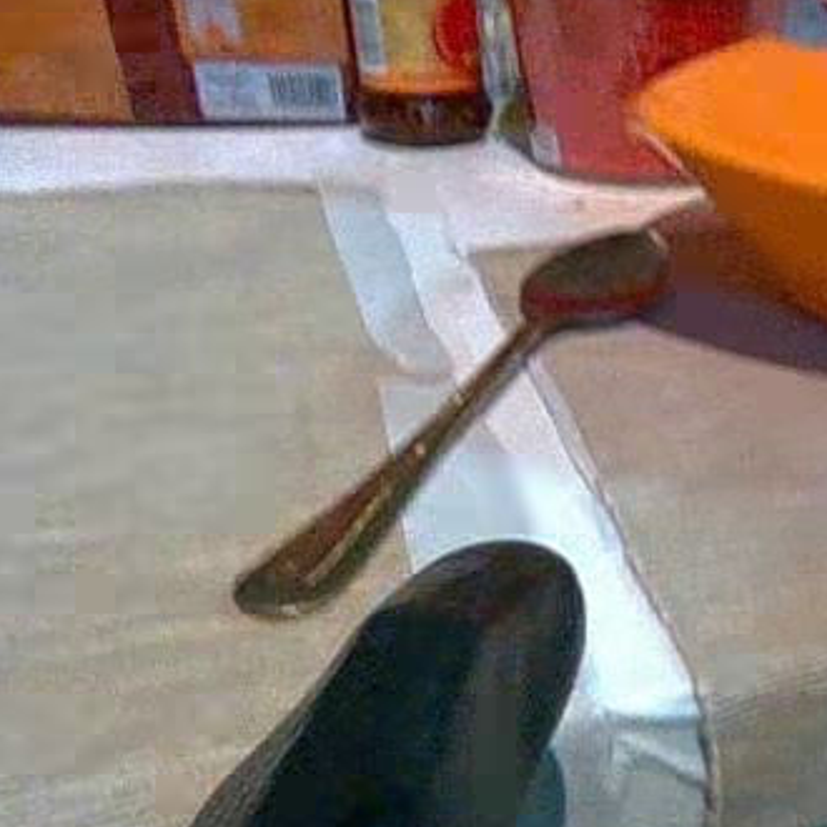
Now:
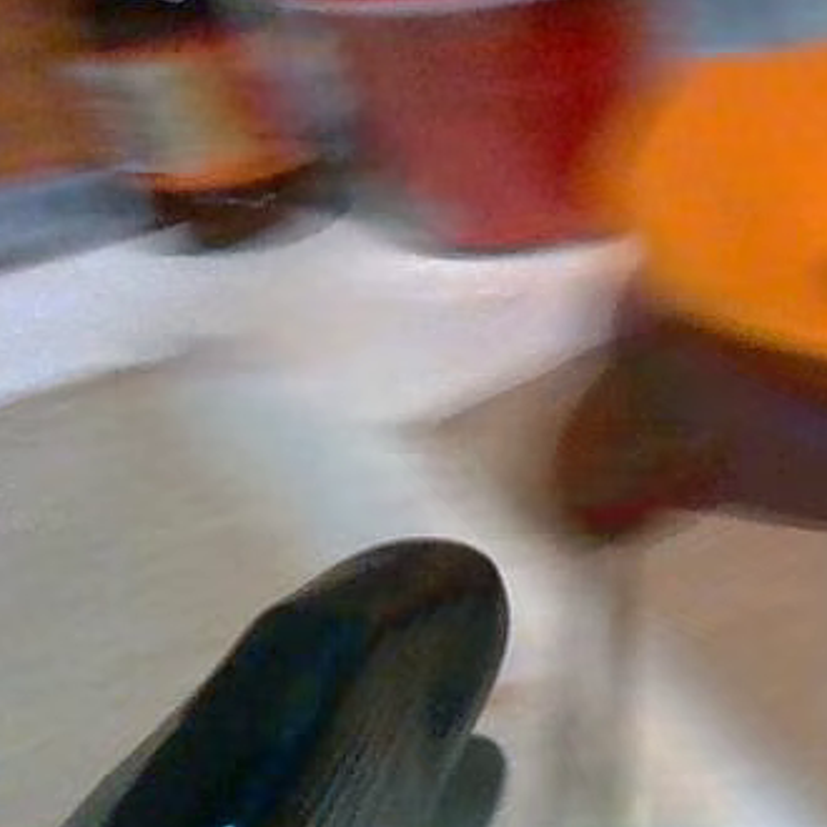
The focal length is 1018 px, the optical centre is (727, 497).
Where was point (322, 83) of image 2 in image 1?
[489, 11]
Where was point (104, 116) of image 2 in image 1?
[334, 15]
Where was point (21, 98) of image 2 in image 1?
out of view
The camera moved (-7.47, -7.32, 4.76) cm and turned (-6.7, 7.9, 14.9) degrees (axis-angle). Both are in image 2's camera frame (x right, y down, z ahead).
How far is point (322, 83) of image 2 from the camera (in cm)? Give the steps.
Match in image 1: (489, 11)
Lens distortion: small
Without the rotation = (489, 11) rotated by (6.7, -7.9, -14.9) degrees = (165, -66)
Shift in x = 165 - 322 = -157 px
Pixels from centre = 165 - 727 = -562 px
Depth = (focal length * move right - pixels from centre * move ahead) / shift = (1018 * (-7.47) - (-562) * 4.76) / (-157) = (-7604.46 - (-2675.12)) / (-157) = -4929.34 / (-157) = 31.4 cm
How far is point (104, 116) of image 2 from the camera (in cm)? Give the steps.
Match in image 1: (334, 15)
Lens distortion: too large to triangulate
Depth ~ 34.6 cm
